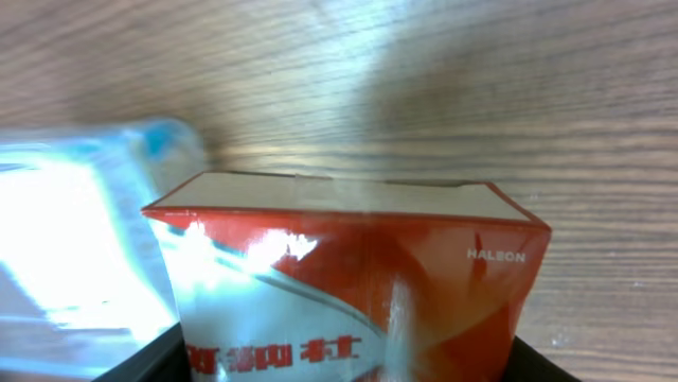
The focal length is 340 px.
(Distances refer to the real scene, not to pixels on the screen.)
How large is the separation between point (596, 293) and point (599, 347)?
0.05m

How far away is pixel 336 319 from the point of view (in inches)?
2.36

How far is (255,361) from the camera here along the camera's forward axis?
2.46 inches

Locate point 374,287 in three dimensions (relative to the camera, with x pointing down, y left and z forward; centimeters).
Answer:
(1.7, -0.7, 5.9)

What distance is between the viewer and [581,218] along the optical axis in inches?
7.85

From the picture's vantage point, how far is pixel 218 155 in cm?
23.3

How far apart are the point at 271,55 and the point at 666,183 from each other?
227 millimetres

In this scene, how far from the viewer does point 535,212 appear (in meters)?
0.20

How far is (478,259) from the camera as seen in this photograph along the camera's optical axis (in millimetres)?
57

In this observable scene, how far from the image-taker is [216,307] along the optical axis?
0.06 metres

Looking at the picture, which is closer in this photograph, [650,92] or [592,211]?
[650,92]

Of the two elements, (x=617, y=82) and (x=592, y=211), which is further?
(x=592, y=211)

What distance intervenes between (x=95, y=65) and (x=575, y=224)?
31.8cm

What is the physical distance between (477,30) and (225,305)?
17.4cm

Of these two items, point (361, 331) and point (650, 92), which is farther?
point (650, 92)

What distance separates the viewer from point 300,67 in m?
0.20

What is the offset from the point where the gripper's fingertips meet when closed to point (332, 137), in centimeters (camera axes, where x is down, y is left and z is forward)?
(-6.7, 0.2, 11.6)

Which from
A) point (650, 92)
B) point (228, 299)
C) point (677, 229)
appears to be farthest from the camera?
point (677, 229)

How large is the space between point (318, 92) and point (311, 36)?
3.0 cm

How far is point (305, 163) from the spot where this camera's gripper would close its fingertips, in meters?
0.14

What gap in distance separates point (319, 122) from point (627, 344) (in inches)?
9.91

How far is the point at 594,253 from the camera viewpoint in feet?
0.68

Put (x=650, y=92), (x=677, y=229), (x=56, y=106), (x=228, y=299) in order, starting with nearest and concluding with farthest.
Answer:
(x=228, y=299) → (x=650, y=92) → (x=677, y=229) → (x=56, y=106)

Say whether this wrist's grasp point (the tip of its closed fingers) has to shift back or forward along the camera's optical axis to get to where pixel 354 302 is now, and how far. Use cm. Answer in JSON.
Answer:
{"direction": "back", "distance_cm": 3.5}

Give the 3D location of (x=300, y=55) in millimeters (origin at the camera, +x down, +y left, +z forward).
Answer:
(-76, 20, 195)

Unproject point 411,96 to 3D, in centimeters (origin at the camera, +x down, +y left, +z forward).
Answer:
(-5.2, -4.2, 19.1)

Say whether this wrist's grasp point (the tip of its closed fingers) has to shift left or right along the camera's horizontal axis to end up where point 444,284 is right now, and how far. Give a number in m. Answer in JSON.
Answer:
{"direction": "right", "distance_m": 0.018}
